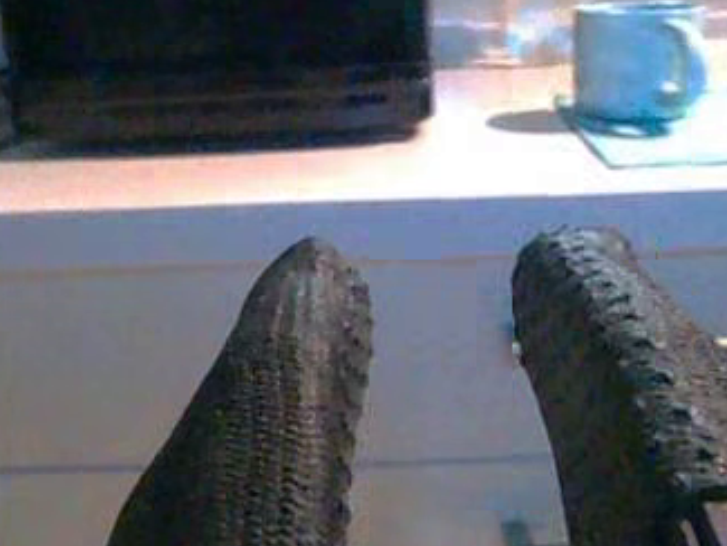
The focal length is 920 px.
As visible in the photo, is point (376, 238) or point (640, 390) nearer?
point (640, 390)

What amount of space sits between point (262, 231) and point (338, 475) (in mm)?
389

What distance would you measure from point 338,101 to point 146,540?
0.520 m

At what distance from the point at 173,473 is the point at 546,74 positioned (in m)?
0.752

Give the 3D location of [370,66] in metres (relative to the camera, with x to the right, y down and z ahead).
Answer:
(0.005, -0.134, 0.576)

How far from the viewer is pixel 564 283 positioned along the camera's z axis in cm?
9.0

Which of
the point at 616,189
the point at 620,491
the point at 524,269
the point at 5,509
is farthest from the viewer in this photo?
the point at 5,509

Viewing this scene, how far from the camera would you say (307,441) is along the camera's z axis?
0.071 m

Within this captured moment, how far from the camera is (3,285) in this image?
1.553 feet

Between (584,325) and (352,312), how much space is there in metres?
0.024

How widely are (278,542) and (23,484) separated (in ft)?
1.649

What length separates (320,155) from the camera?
0.548 m

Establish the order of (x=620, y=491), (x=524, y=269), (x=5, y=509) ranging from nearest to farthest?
1. (x=620, y=491)
2. (x=524, y=269)
3. (x=5, y=509)

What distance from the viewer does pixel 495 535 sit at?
510mm

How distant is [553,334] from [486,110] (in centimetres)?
57.8

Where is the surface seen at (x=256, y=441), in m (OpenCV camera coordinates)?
(-0.008, 0.013, 0.070)

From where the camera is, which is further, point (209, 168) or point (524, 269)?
point (209, 168)

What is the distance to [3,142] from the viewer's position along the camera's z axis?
632mm

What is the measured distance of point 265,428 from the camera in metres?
0.071

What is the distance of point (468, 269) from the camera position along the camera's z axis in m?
0.457

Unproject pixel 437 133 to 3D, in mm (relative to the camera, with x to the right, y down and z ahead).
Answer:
(49, -92, 590)

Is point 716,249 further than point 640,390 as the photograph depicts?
Yes

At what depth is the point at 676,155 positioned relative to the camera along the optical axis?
495 millimetres
